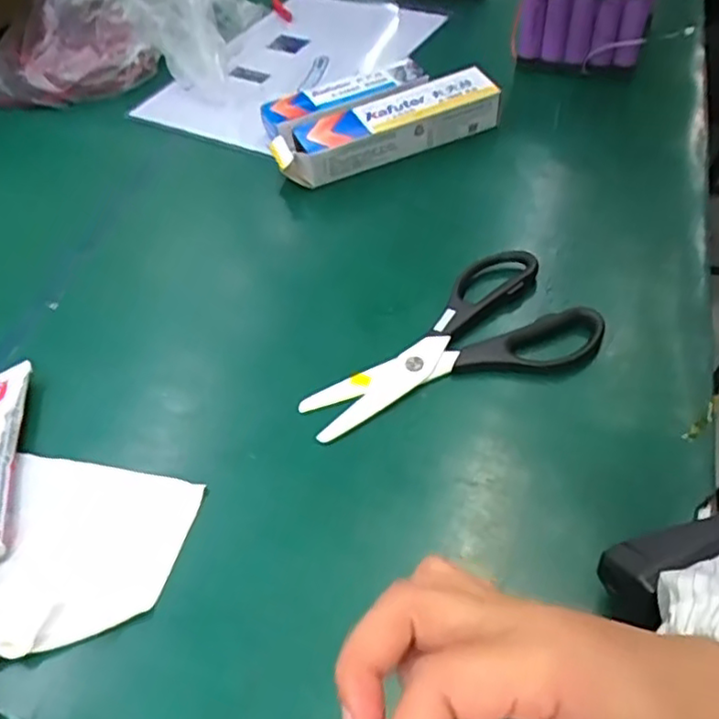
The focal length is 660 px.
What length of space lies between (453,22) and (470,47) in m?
0.034

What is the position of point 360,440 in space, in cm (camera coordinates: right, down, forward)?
(0.1, 4.6, 38.3)

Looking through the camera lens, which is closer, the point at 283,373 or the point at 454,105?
the point at 283,373

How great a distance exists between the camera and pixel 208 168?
595mm

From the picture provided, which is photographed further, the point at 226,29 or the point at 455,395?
the point at 226,29

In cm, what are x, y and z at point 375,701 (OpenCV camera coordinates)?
(0.5, 9.9, 19.3)

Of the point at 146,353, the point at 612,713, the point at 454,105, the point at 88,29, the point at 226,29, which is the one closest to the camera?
the point at 612,713

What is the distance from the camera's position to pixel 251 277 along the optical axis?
506mm

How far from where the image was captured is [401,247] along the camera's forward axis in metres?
0.488

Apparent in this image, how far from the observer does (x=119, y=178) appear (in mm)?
602

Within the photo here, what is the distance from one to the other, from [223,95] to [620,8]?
379 millimetres

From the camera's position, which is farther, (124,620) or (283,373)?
(283,373)

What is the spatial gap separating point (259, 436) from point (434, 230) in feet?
0.665

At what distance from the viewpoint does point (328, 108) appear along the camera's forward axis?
559 millimetres

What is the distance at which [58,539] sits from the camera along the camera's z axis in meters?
0.369

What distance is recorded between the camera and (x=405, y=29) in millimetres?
772

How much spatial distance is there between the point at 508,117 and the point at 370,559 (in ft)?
1.419

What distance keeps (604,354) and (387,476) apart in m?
0.160

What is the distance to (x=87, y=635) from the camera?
0.333 metres

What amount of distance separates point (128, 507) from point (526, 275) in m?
0.286

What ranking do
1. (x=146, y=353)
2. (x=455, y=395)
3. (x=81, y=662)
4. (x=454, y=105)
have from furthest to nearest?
1. (x=454, y=105)
2. (x=146, y=353)
3. (x=455, y=395)
4. (x=81, y=662)

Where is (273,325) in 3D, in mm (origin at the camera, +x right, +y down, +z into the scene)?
(-60, -24, 461)

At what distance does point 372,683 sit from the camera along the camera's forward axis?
0.196 meters
